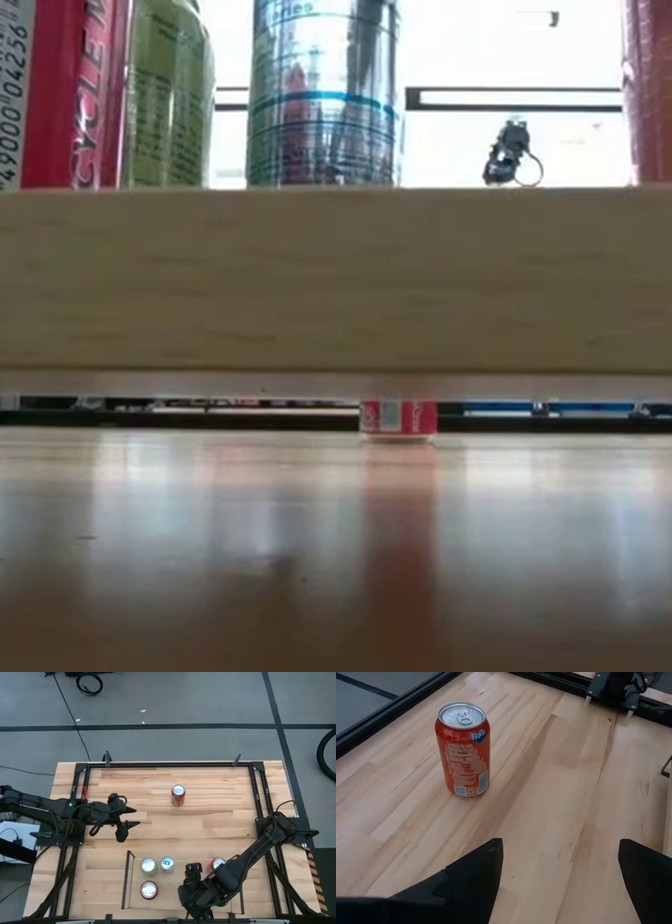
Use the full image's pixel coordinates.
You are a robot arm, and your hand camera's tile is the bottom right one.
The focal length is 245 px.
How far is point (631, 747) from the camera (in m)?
0.513
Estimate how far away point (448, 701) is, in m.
0.512
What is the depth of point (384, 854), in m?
0.294
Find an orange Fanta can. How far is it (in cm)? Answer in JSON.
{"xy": [463, 749], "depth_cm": 28.9}
